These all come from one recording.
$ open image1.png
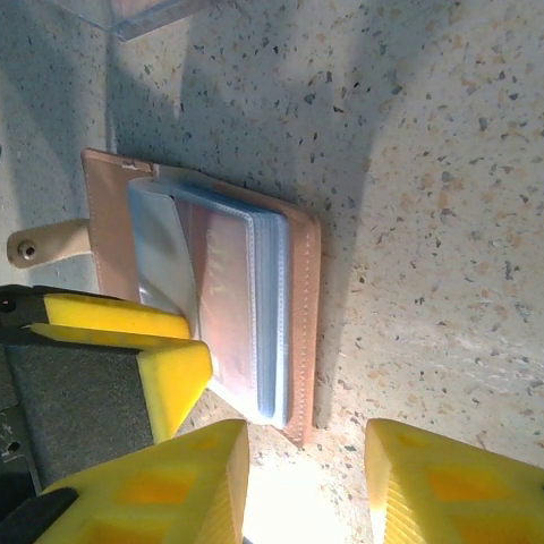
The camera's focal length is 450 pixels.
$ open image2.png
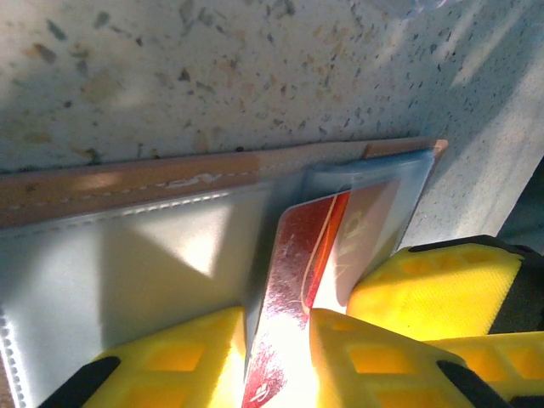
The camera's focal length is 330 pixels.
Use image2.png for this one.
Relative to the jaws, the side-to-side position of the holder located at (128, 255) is 28mm left.
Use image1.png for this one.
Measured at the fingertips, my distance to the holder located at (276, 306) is 76mm.
